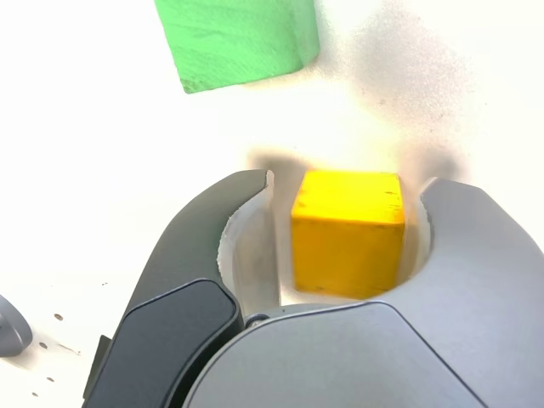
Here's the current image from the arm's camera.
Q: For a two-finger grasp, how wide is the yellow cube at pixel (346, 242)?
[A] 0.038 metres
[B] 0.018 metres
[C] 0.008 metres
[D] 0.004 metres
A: [A]
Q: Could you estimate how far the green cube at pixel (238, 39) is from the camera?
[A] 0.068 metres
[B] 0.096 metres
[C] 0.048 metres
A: [B]
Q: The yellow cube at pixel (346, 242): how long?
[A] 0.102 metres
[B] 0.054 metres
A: [B]
